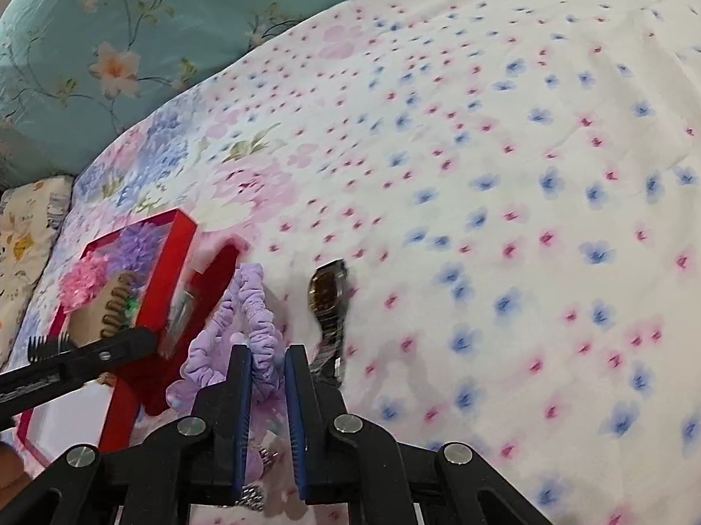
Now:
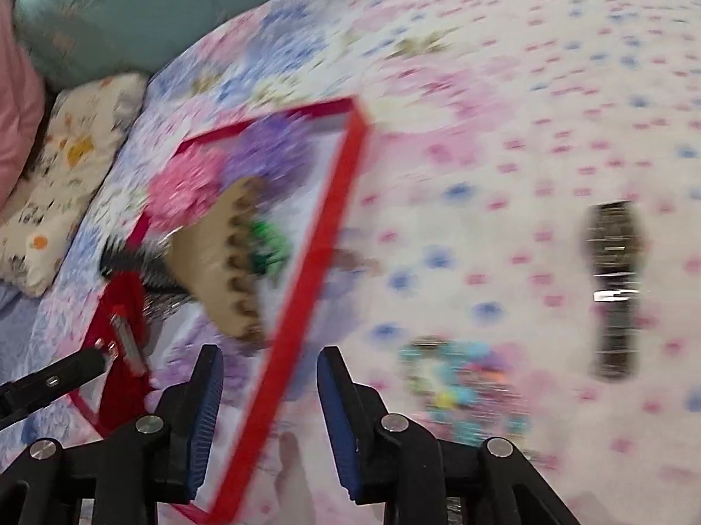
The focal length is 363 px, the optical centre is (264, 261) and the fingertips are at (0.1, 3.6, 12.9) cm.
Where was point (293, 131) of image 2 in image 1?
[142, 236]
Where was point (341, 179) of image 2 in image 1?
[165, 272]
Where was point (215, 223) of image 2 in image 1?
[99, 307]
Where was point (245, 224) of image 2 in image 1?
[115, 307]
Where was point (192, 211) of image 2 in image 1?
[86, 303]
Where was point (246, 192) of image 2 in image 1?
[119, 283]
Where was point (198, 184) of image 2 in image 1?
[88, 284]
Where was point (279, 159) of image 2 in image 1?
[136, 257]
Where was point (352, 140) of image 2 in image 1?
[171, 242]
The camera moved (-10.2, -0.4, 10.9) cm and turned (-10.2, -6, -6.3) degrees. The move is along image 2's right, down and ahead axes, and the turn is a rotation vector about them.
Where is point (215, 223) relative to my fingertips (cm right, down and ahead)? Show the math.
Match in image 1: (99, 307)
Lens distortion: too large to triangulate
Estimated depth ≈ 24.5 cm
Right of the camera = (x - centre x) · depth / focal length = (215 - 264) · 24.5 / 363 = -3.3 cm
Down from the camera = (y - centre y) · depth / focal length = (223 - 261) · 24.5 / 363 = -2.6 cm
Offset = (right, down, depth) - fingertips = (-3.3, -2.6, 24.5) - (0.1, 3.6, 12.9) = (-3.4, -6.2, 11.6) cm
Would the fingertips close on that exact spot? no
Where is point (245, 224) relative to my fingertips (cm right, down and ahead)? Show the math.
Match in image 1: (115, 307)
Lens distortion: too large to triangulate
Estimated depth ≈ 24.3 cm
Right of the camera = (x - centre x) · depth / focal length = (245 - 264) · 24.3 / 363 = -1.3 cm
Down from the camera = (y - centre y) · depth / focal length = (224 - 261) · 24.3 / 363 = -2.5 cm
Offset = (right, down, depth) - fingertips = (-1.3, -2.5, 24.3) - (0.1, 3.6, 12.9) = (-1.4, -6.1, 11.4) cm
Would the fingertips close on that exact spot? no
